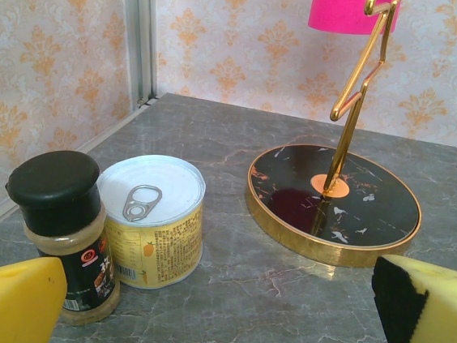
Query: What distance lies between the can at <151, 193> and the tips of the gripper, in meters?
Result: 0.124 m
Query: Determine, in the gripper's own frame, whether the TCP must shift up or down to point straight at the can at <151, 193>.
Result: Down
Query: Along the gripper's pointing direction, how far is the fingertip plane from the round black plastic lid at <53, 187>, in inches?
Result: 2.1 in
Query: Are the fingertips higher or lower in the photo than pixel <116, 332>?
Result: Higher
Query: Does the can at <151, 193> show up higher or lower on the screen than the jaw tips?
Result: Higher
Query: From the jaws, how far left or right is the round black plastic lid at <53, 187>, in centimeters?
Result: Left 7.3 cm
